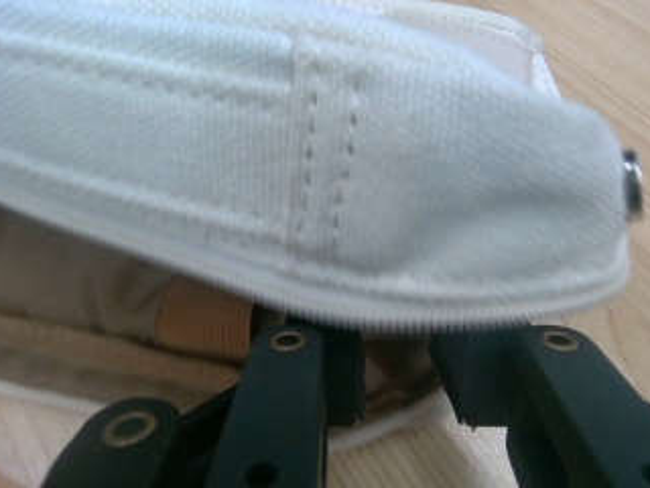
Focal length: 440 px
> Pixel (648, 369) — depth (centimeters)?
11.1 cm
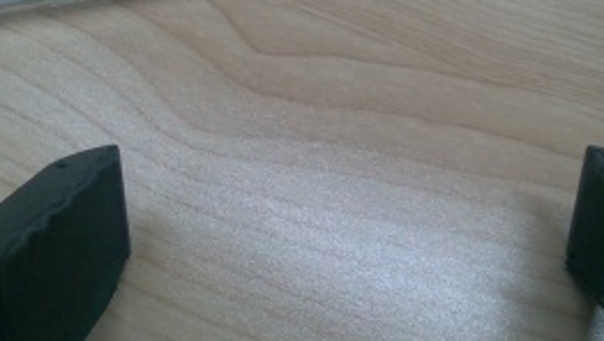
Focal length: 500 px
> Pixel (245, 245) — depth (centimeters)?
10.1 cm
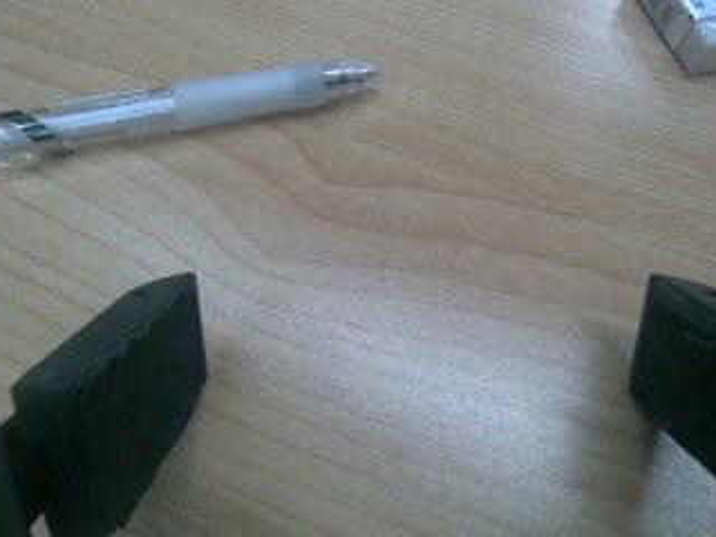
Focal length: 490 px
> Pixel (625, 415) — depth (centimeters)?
9.5 cm
